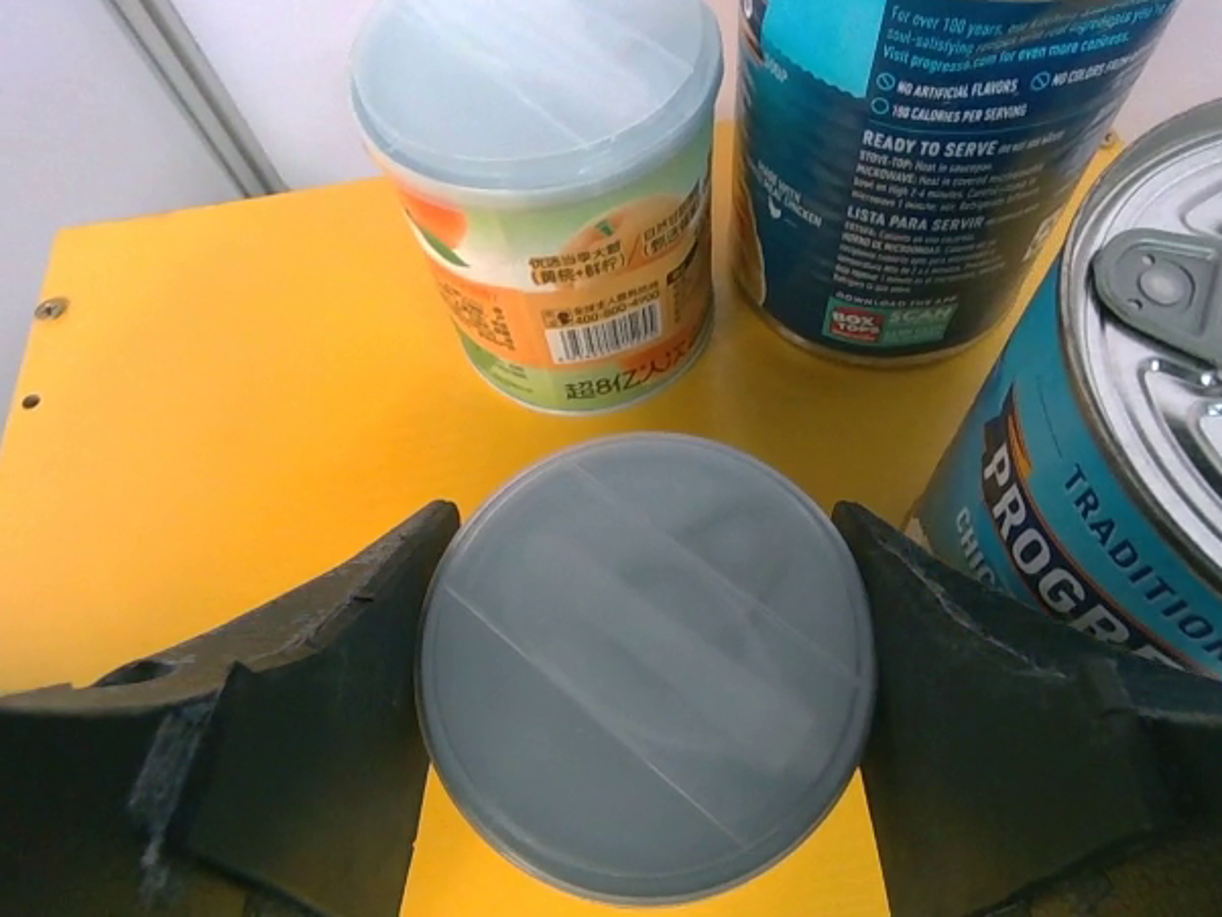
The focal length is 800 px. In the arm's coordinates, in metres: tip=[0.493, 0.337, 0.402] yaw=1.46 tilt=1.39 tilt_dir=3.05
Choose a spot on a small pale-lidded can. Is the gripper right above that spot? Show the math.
Small pale-lidded can: pixel (535, 82)
Where the gripper would land: (647, 518)
Offset right in the picture ≈ -0.019 m
Offset up in the picture ≈ 0.072 m
Picture right, in the arm's axes = (cos(yaw), sin(yaw)) = (cos(1.46), sin(1.46)) = (0.111, 0.994)
Picture up, in the arm's axes = (-sin(yaw), cos(yaw)) = (-0.994, 0.111)
Move = offset right · picture right + offset up · picture up = -0.019 · (0.111, 0.994) + 0.072 · (-0.994, 0.111) = (-0.074, -0.011) m
Target = tip + move = (0.493, 0.337) + (-0.074, -0.011) = (0.419, 0.326) m
Distance to move = √((-0.074)² + (-0.011)²) = 0.075 m
Lined up (within 0.02 m)? 0.075 ≥ 0.02, so no
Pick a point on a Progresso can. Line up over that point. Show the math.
Progresso can: pixel (938, 84)
Where the gripper would land: (647, 518)
Offset right in the picture ≈ 0.053 m
Offset up in the picture ≈ 0.061 m
Picture right, in the arm's axes = (cos(yaw), sin(yaw)) = (cos(1.46), sin(1.46)) = (0.111, 0.994)
Picture up, in the arm's axes = (-sin(yaw), cos(yaw)) = (-0.994, 0.111)
Move = offset right · picture right + offset up · picture up = 0.053 · (0.111, 0.994) + 0.061 · (-0.994, 0.111) = (-0.055, 0.059) m
Target = tip + move = (0.493, 0.337) + (-0.055, 0.059) = (0.438, 0.396) m
Distance to move = √((-0.055)² + 0.059²) = 0.081 m
Already lined up (within 0.02 m)? 0.081 ≥ 0.02, so no
